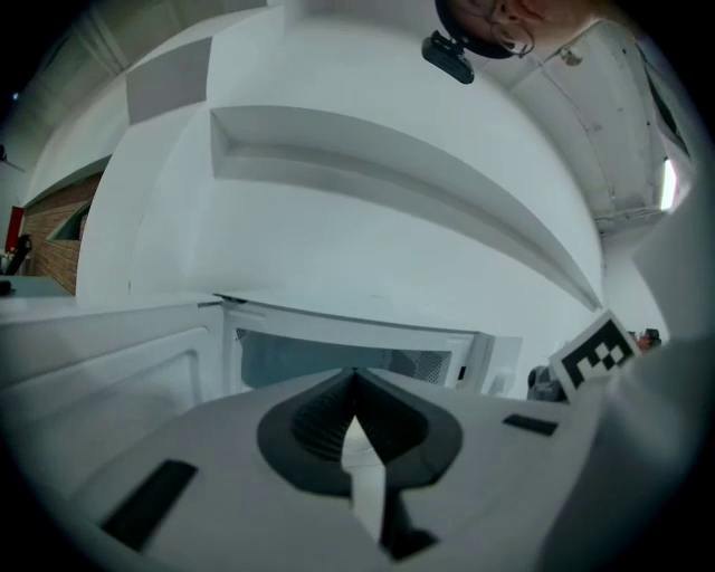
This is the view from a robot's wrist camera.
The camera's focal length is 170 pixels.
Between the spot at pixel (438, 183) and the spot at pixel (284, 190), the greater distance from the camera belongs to the spot at pixel (438, 183).
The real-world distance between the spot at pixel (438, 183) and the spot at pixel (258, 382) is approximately 78.1 centimeters.
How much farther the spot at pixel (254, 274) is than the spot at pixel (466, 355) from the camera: 19.4 centimeters.
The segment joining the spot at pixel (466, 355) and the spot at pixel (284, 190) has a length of 57.3 centimeters.
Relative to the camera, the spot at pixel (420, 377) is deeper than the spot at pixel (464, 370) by 4.9 centimeters.
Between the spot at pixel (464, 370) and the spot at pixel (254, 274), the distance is 50.7 centimeters.
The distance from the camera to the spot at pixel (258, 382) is 29.4 centimeters.
